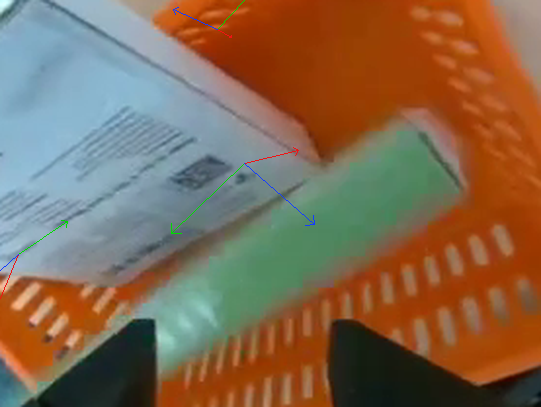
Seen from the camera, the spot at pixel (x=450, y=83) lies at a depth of 18.4 cm.
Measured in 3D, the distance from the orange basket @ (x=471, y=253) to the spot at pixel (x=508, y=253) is 1.0 cm.
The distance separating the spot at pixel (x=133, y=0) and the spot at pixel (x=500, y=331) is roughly 13.8 cm.
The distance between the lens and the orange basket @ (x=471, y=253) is 18.7 cm.
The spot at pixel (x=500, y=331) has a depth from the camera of 16.9 cm.
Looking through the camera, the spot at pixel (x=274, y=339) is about 19.9 cm away.
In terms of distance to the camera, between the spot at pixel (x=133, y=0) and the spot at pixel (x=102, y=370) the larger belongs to the spot at pixel (x=133, y=0).
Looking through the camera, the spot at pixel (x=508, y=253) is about 18.1 cm away.
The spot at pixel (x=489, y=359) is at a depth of 16.6 cm.
